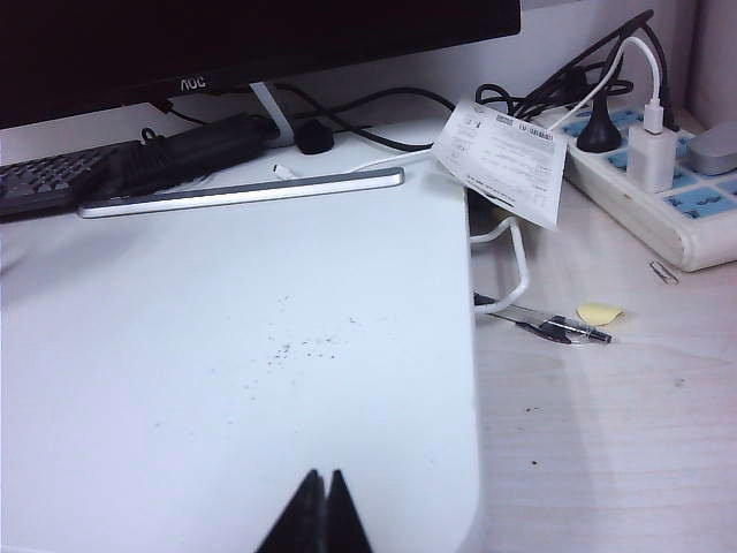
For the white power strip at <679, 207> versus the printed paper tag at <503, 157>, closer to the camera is the white power strip.
